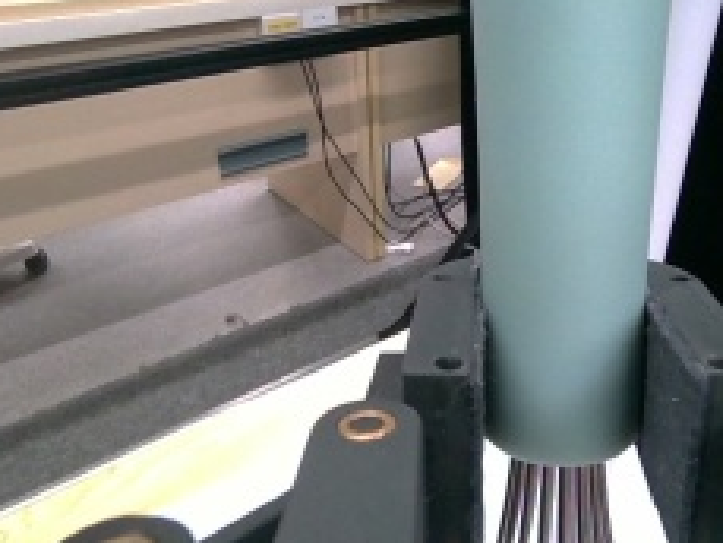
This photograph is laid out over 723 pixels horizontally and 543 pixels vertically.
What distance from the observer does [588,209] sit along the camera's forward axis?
0.261ft

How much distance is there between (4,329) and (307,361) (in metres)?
0.70

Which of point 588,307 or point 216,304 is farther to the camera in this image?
point 216,304

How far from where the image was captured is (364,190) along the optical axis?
1.76 metres

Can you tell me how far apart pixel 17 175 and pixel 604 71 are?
1430 millimetres

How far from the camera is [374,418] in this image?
7.4 centimetres

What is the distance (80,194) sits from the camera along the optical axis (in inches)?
55.85

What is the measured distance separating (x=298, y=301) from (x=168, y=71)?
0.77 meters

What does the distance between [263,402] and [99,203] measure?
39.12 inches

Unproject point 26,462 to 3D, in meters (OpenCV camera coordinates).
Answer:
(-0.599, 0.350, 1.368)

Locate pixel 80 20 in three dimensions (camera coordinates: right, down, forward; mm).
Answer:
(-446, -407, 1206)

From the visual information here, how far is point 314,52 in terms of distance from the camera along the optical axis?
1.16 meters

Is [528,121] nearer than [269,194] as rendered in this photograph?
Yes

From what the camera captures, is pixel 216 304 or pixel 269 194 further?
pixel 269 194

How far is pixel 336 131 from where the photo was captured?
1.64m

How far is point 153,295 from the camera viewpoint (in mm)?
1791

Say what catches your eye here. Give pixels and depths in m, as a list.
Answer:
- green handle [573,168]: 0.078 m

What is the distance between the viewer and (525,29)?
76 mm
